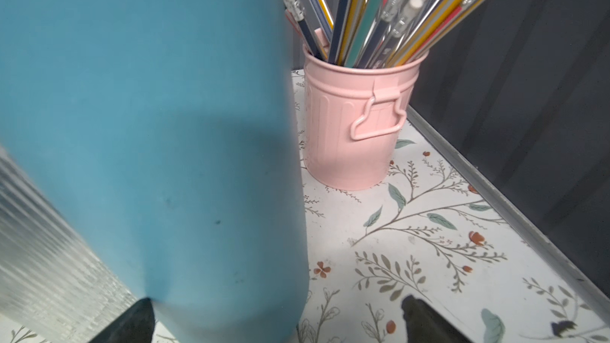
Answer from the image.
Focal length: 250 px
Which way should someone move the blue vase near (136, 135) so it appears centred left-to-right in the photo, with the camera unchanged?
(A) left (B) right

(B)

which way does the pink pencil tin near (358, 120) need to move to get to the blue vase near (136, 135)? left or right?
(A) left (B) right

(A)

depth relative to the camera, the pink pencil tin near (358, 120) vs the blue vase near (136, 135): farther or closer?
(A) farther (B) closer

(A)

